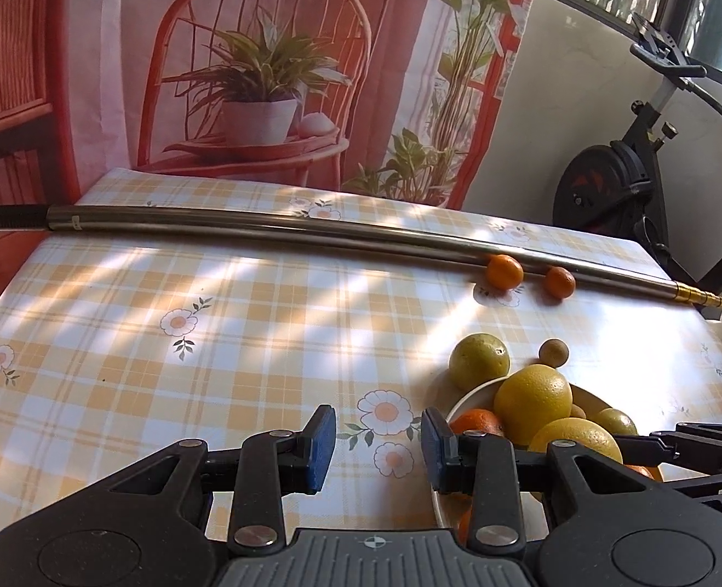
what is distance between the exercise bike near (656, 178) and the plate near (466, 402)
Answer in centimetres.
The distance of the exercise bike near (656, 178) from the plate near (466, 402) is about 116.0 centimetres.
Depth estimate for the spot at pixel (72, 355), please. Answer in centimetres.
From the viewpoint of this photo, the spot at pixel (72, 355) is 25.6 centimetres away.
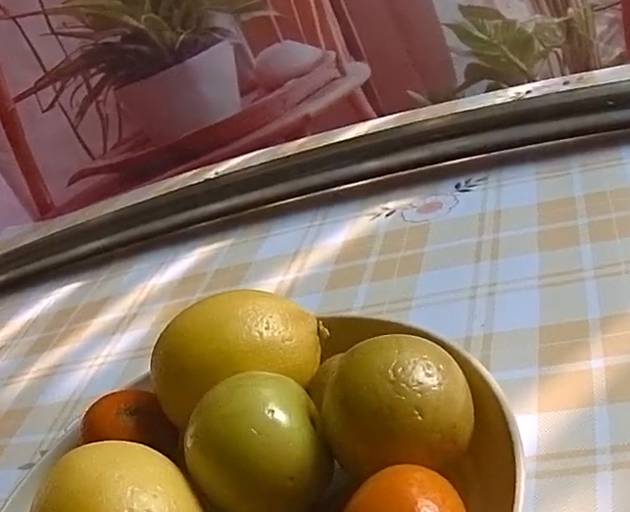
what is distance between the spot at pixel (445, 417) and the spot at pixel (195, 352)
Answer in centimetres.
The distance of the spot at pixel (445, 417) from the spot at pixel (195, 352) is about 9.3 centimetres.
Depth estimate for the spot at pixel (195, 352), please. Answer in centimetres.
From the viewpoint of this photo, the spot at pixel (195, 352) is 24.9 centimetres away.
